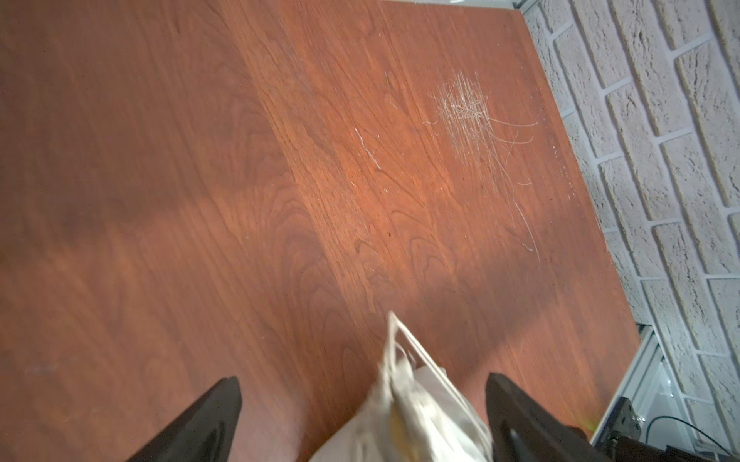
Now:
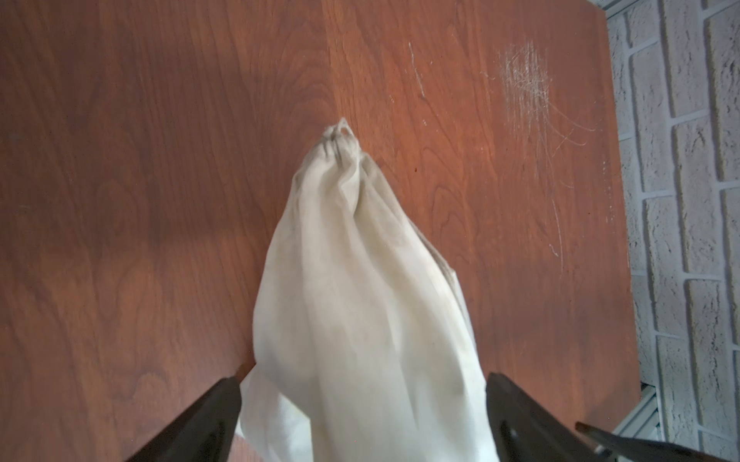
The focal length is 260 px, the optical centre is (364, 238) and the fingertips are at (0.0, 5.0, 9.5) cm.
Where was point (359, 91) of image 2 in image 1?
[325, 190]
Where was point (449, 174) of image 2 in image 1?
[418, 224]
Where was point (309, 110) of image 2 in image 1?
[288, 227]
